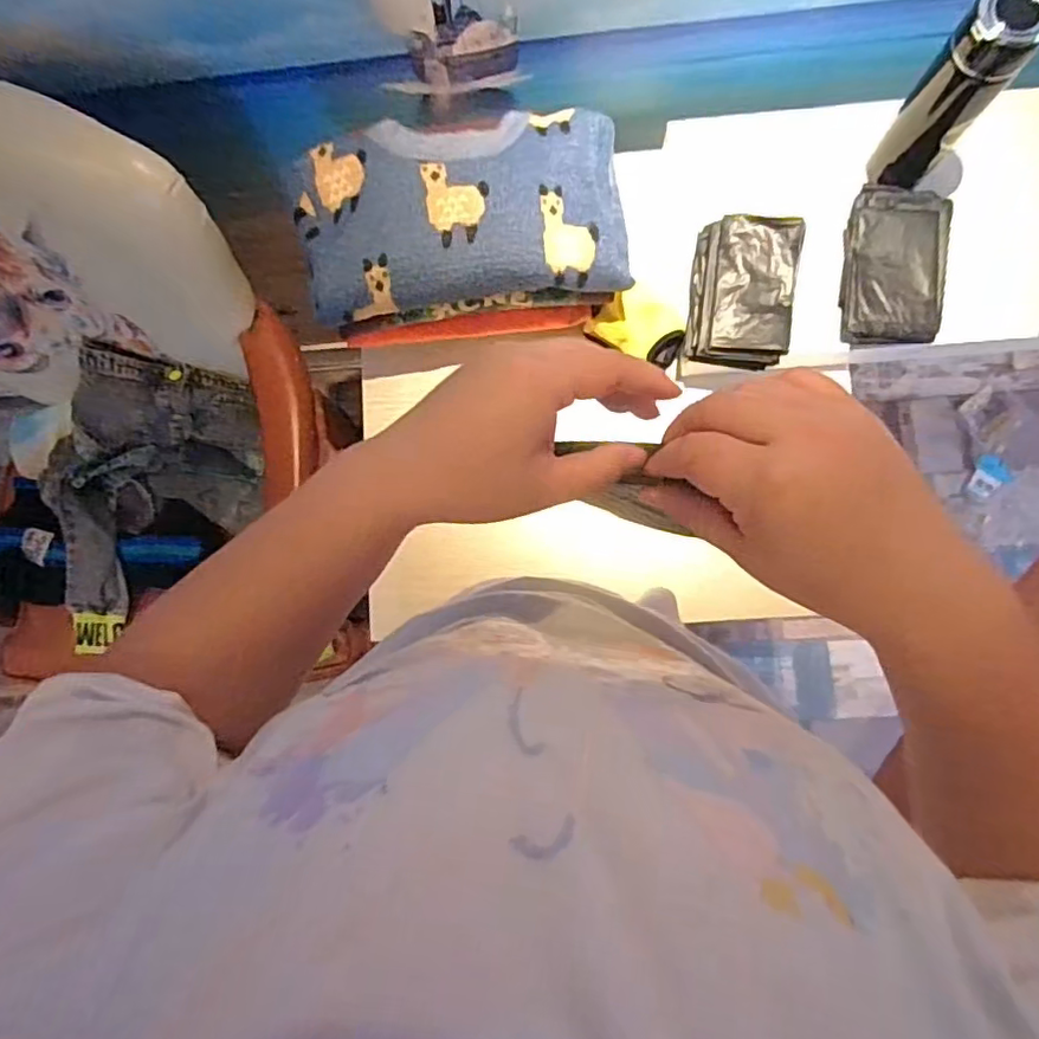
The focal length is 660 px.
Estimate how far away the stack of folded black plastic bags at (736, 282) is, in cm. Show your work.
Endpoints: (753, 214), (731, 368)
Real size ≈ 17.8 cm
Size in the image = √((753 − 731)² + (368 − 214)²) = 156 px
Depth = focal length × real size / size in the image = 660 × 17.8 / 156 = 75.3 cm
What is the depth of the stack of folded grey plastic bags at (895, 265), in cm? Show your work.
Endpoints: (902, 189), (885, 345)
Real size ≈ 18.1 cm
Size in the image = √((902 − 885)² + (345 − 189)²) = 157 px
Depth = focal length × real size / size in the image = 660 × 18.1 / 157 = 76.1 cm
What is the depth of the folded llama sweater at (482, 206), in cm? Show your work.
Endpoints: (297, 233), (619, 193)
Real size ≈ 34.7 cm
Size in the image = √((619 − 297)² + (233 − 193)²) = 324 px
Depth = focal length × real size / size in the image = 660 × 34.7 / 324 = 70.7 cm
